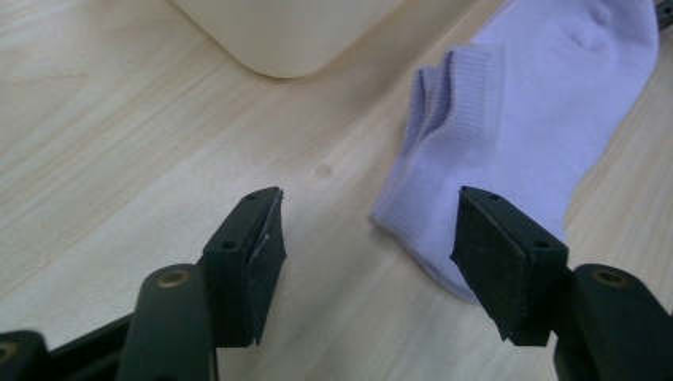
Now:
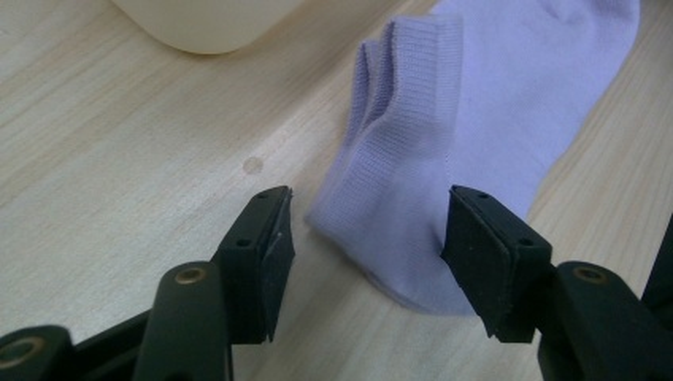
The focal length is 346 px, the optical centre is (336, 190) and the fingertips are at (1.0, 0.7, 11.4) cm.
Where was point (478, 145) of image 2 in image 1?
[517, 156]
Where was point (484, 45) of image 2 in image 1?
[519, 69]
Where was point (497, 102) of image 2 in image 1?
[532, 119]
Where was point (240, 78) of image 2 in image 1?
[310, 98]
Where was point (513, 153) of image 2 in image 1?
[548, 163]
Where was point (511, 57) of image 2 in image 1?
[543, 80]
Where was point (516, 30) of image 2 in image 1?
[545, 57]
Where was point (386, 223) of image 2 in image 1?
[440, 221]
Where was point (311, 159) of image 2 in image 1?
[372, 166]
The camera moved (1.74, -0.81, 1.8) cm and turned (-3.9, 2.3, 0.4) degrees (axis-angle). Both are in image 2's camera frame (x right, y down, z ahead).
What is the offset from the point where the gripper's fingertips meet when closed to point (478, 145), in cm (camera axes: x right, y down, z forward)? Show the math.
Same point in image 1: (517, 156)
Lens distortion: small
Corrected for the turn = (517, 156) rotated by (3.9, -2.3, -0.4) degrees = (501, 132)
Shift in x = 501 - 478 = 23 px
Pixels from centre = 501 - 336 = 165 px
Depth = (focal length · move right - pixels from centre · move ahead) / shift = (346 · 1.74 - 165 · 1.8) / 23 = (602.04 - 297) / 23 = 305.04 / 23 = 13.3 cm
Right of the camera = (x - centre x) · depth / focal length = (478 - 336) · 13.3 / 346 = 5.5 cm
Down from the camera = (y - centre y) · depth / focal length = (145 - 190) · 13.3 / 346 = -1.7 cm
Offset = (right, down, depth) - fingertips = (5.5, -1.7, 13.3) - (1.0, 0.7, 11.4) = (4.5, -2.4, 1.9) cm
Between the fingers? no
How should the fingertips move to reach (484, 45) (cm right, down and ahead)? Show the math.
Same point in image 1: (519, 69)
Lens distortion: small
Corrected for the turn = (519, 69) rotated by (3.9, -2.3, -0.4) degrees = (505, 43)
Shift in x = 505 - 484 = 21 px
Pixels from centre = 505 - 336 = 169 px
Depth = (focal length · move right - pixels from centre · move ahead) / shift = (346 · 1.74 - 169 · 1.8) / 21 = (602.04 - 304.2) / 21 = 297.84 / 21 = 14.2 cm
Right of the camera = (x - centre x) · depth / focal length = (484 - 336) · 14.2 / 346 = 6.1 cm
Down from the camera = (y - centre y) · depth / focal length = (45 - 190) · 14.2 / 346 = -6.0 cm
Offset = (right, down, depth) - fingertips = (6.1, -6.0, 14.2) - (1.0, 0.7, 11.4) = (5.1, -6.7, 2.8) cm
Between the fingers? no
